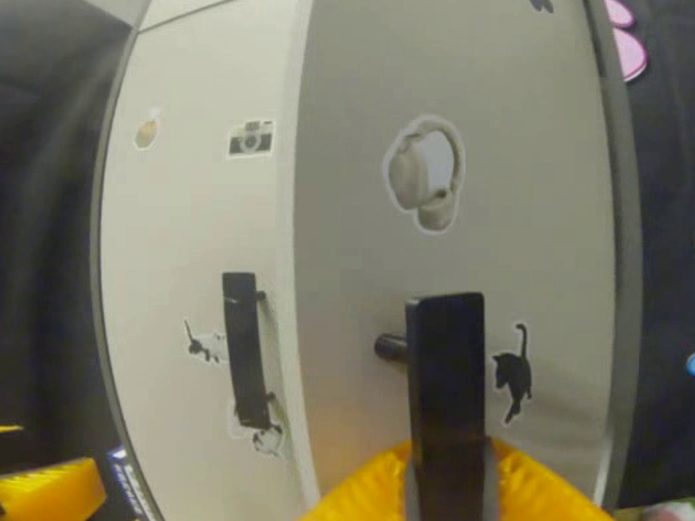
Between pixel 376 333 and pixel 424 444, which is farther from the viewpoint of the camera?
pixel 376 333

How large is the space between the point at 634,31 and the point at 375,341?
2.460 ft

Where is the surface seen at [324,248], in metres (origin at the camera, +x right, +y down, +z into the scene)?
(-0.007, -0.004, 0.138)

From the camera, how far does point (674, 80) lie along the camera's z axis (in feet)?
1.58

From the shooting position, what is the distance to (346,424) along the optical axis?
135mm

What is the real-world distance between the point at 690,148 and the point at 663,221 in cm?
14.8

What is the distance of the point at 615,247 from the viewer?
250 millimetres

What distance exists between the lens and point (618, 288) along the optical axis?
24.7cm

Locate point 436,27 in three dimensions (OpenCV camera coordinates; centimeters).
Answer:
(3.3, -11.7, 15.9)

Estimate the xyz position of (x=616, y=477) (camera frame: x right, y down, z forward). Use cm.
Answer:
(20.3, 20.2, 24.9)

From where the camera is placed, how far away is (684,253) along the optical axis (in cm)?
49.3

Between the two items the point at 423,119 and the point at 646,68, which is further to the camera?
the point at 646,68

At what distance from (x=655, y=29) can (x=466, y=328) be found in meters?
0.76

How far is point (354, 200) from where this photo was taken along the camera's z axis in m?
0.14

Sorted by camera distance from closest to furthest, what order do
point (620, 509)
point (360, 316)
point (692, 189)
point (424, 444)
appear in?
point (424, 444), point (360, 316), point (692, 189), point (620, 509)

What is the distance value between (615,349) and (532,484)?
0.662 ft

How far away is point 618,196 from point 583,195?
0.05m

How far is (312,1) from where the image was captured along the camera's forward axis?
0.13m

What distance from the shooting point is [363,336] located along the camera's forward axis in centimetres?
14.0

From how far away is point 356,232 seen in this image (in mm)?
142

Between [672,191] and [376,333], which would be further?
[672,191]

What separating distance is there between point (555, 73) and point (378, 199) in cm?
17.0

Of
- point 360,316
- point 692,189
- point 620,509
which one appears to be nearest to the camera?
point 360,316
